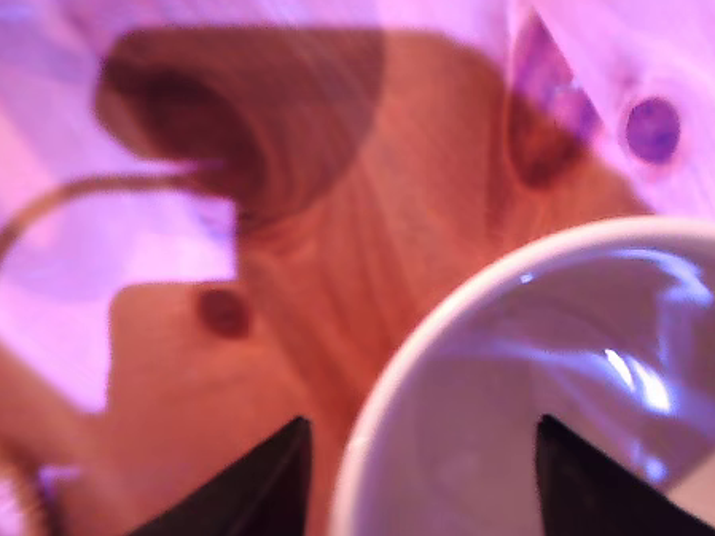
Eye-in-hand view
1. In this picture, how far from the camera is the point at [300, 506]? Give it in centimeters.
About 12.0 centimeters
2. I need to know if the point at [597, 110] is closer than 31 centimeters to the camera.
Yes
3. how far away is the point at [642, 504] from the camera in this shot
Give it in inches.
About 3.7 inches
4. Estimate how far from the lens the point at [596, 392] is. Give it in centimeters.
About 17.6 centimeters
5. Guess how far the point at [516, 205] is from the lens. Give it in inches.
About 7.0 inches
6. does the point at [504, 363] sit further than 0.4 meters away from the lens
No
